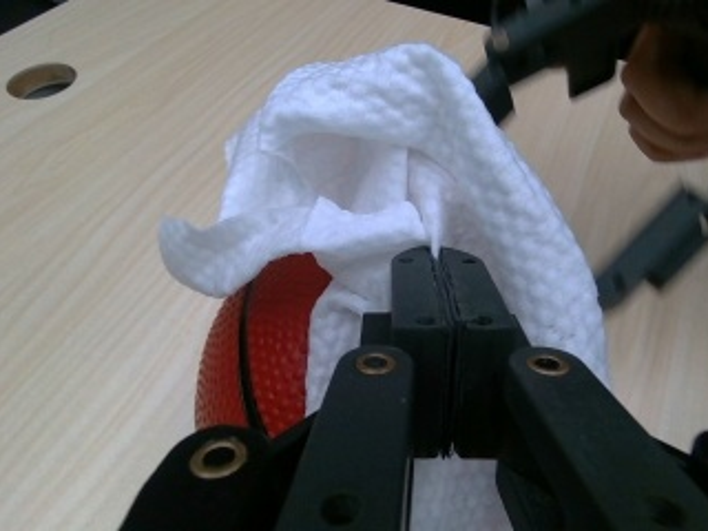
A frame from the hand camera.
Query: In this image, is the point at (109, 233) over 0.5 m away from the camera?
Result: No.
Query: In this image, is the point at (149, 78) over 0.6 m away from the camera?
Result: No.
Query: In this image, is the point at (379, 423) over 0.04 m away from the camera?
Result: Yes.
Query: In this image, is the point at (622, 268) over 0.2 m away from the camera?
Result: No.
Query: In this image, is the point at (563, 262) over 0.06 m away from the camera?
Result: Yes.
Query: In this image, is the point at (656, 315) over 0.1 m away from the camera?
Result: Yes.
